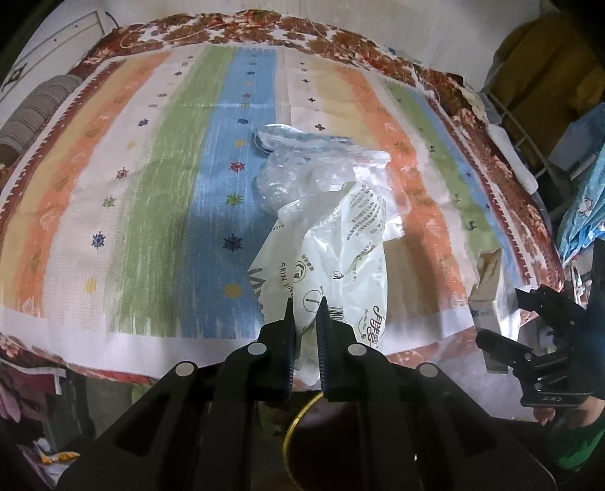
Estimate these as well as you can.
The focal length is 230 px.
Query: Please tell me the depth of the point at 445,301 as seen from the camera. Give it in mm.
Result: Around 304 mm.
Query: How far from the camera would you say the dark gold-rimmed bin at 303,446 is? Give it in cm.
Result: Around 36.0 cm.
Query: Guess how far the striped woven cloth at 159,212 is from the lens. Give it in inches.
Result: Around 9.8 in.
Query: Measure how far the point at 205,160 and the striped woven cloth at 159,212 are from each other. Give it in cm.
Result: Around 10.4 cm.
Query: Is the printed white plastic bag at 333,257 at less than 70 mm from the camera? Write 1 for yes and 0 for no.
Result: 0
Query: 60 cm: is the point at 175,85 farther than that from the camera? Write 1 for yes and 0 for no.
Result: 0
